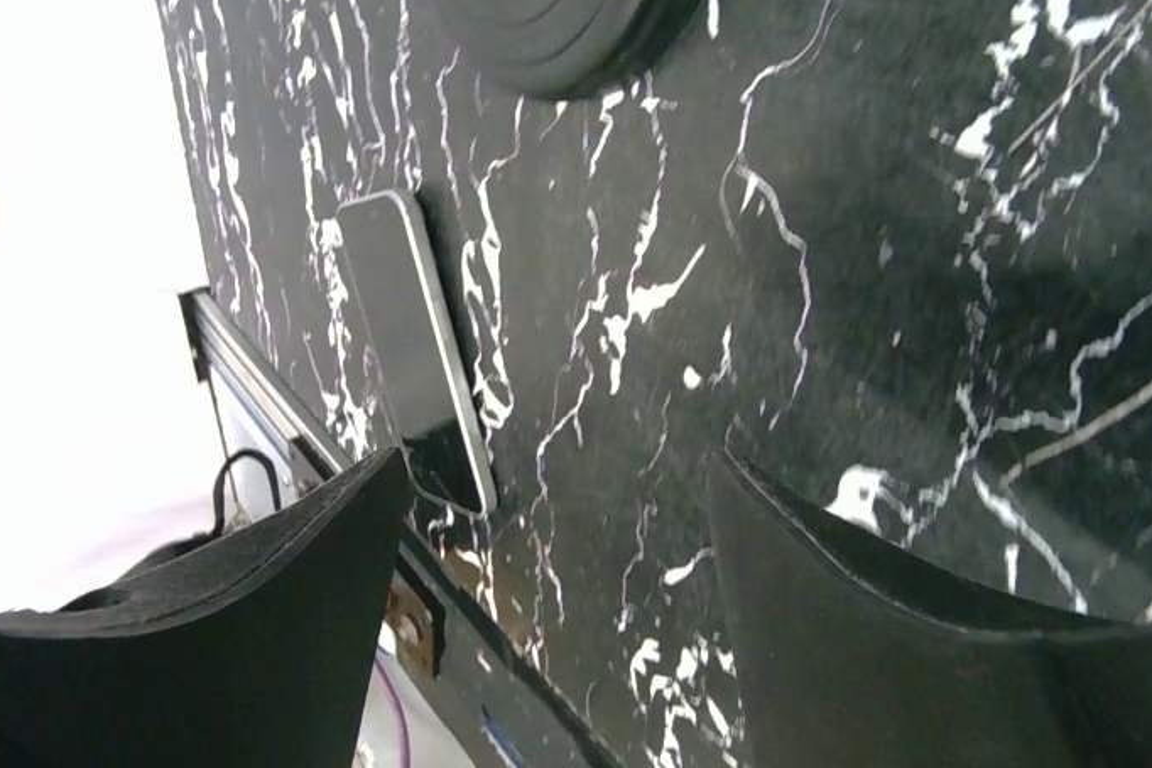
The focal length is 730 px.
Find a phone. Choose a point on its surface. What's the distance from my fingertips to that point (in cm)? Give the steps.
Where the fingertips would meet: at (555, 468), depth ≈ 14.9 cm
Phone: at (396, 287), depth ≈ 31.7 cm
Ahead = object depth - fingertip depth = 31.7 - 14.9 = 16.8 cm
Right of the fingertips ≈ -7.1 cm
Down from the fingertips ≈ -5.6 cm
Distance = √(ahead² + right² + down²) = √(16.8² + (-7.1)² + (-5.6)²) = 19.1 cm
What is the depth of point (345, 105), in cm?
32.4
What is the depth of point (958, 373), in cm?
15.2
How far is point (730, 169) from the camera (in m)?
0.180
